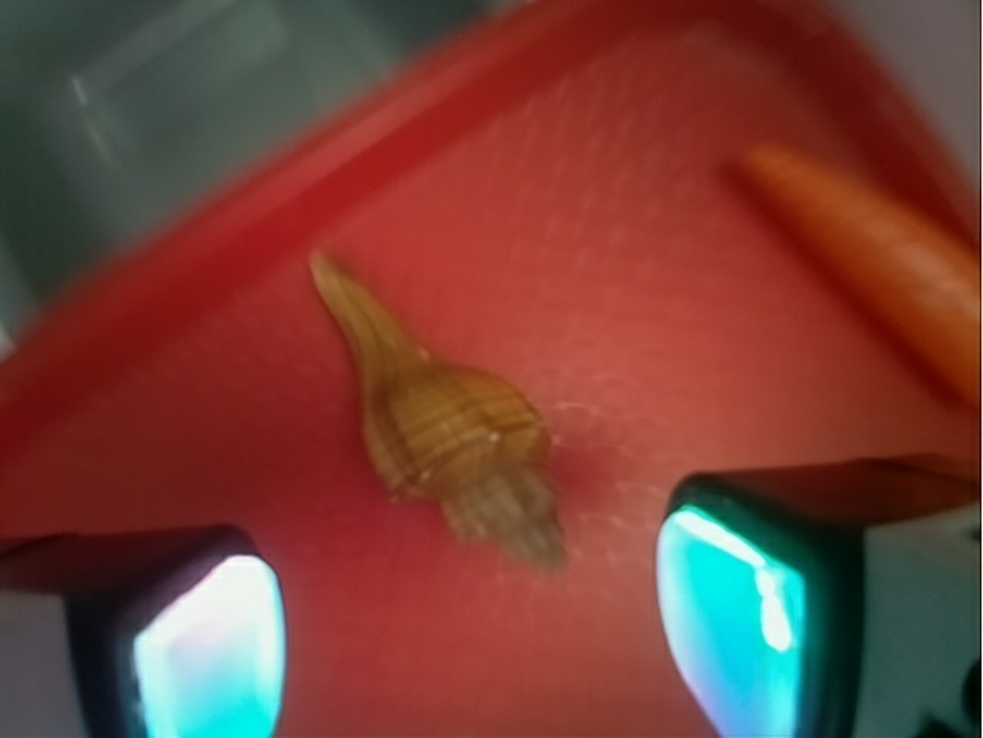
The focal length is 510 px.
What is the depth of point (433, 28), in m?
0.140
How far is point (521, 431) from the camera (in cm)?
9.0
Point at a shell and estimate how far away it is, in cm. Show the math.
Location: (446, 431)
Edges: (385, 485), (467, 368)
Span in pixels = sqrt((467 - 385)**2 + (485 - 368)**2) = 143 px
Actual span ~ 2.7 cm
Depth = focal length * actual span / span in pixels = 510 * 2.7 / 143 = 9.6 cm
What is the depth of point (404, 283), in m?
0.120
